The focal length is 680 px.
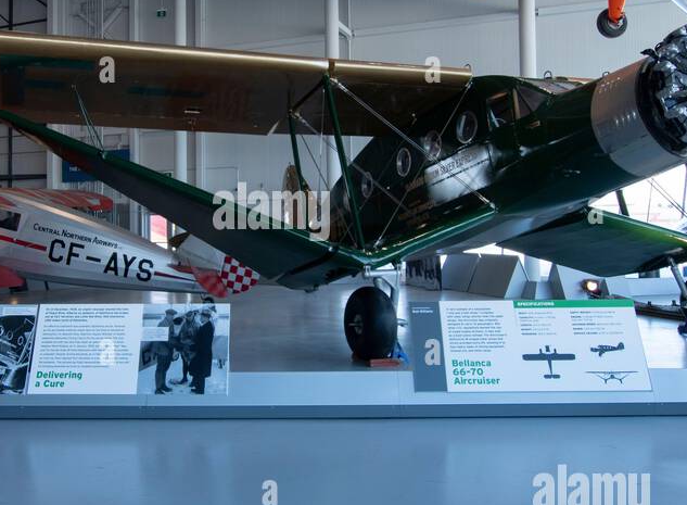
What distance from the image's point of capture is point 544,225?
6121 mm

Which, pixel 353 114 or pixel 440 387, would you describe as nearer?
pixel 440 387

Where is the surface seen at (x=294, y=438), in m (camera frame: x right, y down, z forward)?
(-0.28, 0.99, 3.60)

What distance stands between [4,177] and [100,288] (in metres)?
18.8

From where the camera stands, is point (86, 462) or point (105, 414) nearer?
point (86, 462)

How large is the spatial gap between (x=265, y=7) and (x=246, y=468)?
18817mm

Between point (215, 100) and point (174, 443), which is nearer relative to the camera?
point (174, 443)

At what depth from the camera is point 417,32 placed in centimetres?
1842

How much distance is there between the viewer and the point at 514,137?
5.45 m

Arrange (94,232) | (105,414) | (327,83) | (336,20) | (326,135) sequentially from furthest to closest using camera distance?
(336,20), (94,232), (326,135), (327,83), (105,414)

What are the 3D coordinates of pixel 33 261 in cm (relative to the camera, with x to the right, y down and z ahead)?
(-442, 12, 920)

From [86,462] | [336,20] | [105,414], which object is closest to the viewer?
[86,462]

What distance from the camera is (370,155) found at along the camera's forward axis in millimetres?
7202

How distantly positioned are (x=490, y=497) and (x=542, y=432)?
41.6 inches

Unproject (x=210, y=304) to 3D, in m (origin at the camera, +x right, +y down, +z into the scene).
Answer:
(-0.80, 0.31, 3.91)

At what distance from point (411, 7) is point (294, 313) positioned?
1213cm

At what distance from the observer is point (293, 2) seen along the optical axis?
64.7ft

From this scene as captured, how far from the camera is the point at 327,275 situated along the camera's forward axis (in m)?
5.51

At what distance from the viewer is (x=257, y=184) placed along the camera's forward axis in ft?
66.2

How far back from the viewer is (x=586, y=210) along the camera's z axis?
5.89m

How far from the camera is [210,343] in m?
3.92

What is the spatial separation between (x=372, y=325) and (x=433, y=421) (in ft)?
4.08

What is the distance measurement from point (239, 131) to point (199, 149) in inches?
539
